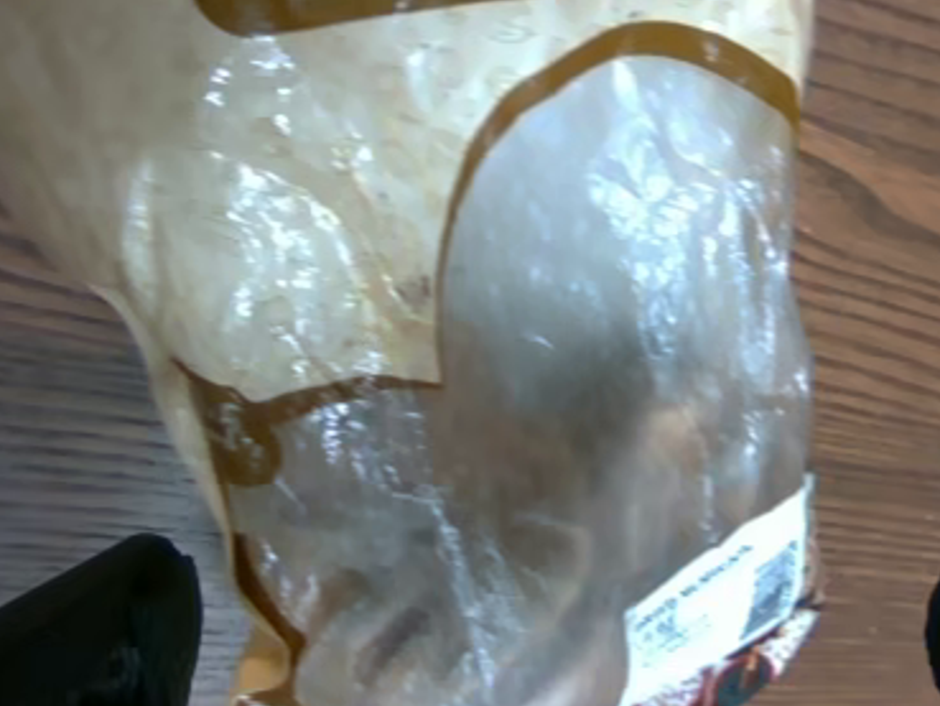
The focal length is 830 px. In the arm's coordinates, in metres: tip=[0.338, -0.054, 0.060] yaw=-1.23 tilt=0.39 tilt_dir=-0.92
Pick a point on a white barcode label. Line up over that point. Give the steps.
White barcode label: at (727, 597)
Spot straight below the gripper: (467, 443)
Error right in the image ≈ 0.049 m
Error up in the image ≈ -0.043 m
Image right, in the arm's axes = (cos(yaw), sin(yaw)) = (cos(-1.23), sin(-1.23)) = (0.334, -0.942)
Image up, in the arm's axes = (-sin(yaw), cos(yaw)) = (0.942, 0.334)
Move = error right × image right + error up × image up = 0.049 × (0.334, -0.942) + (-0.043) × (0.942, 0.334) = (-0.024, -0.061) m
Target = tip + move = (0.338, -0.054) + (-0.024, -0.061) = (0.314, -0.115) m
Distance to move = √((-0.024)² + (-0.061)²) = 0.066 m
Lined up already (within 0.02 m)? 0.066 ≥ 0.02, so no
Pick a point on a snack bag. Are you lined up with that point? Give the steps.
Snack bag: at (360, 82)
Spot straight below the gripper: (467, 443)
Error right in the image ≈ -0.012 m
Error up in the image ≈ 0.053 m
Image right, in the arm's axes = (cos(yaw), sin(yaw)) = (cos(-1.23), sin(-1.23)) = (0.334, -0.942)
Image up, in the arm's axes = (-sin(yaw), cos(yaw)) = (0.942, 0.334)
Move = error right × image right + error up × image up = -0.012 × (0.334, -0.942) + 0.053 × (0.942, 0.334) = (0.046, 0.029) m
Target = tip + move = (0.338, -0.054) + (0.046, 0.029) = (0.384, -0.025) m
Distance to move = √(0.046² + 0.029²) = 0.054 m
Lined up (within 0.02 m)? 0.054 ≥ 0.02, so no
